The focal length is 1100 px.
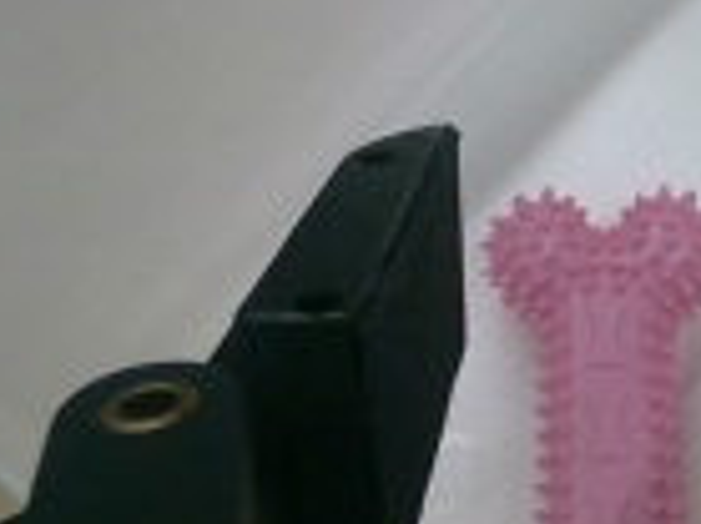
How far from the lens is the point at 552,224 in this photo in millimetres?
250

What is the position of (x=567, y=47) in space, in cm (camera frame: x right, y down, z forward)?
(6.1, -6.0, 30.0)

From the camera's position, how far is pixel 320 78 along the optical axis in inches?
11.25

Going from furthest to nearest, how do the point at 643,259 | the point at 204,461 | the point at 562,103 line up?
the point at 562,103 → the point at 643,259 → the point at 204,461

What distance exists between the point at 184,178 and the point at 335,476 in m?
0.203

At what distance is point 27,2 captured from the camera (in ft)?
0.697

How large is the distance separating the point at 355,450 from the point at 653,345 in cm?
17.6

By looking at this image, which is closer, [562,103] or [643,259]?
[643,259]

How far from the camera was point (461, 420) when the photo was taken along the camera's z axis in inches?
10.69

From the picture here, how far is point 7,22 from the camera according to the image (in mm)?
212

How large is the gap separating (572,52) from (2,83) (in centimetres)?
15.0

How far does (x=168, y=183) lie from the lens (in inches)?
10.53

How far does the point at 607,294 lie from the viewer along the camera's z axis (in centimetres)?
24.0

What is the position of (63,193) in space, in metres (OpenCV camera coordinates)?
(-0.058, -0.015, 0.246)

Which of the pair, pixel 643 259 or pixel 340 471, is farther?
pixel 643 259

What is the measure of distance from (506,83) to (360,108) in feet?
0.134

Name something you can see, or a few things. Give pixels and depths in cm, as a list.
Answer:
- pink spiky bone toy (617, 455): 22.7 cm

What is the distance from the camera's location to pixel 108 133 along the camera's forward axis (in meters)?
0.246
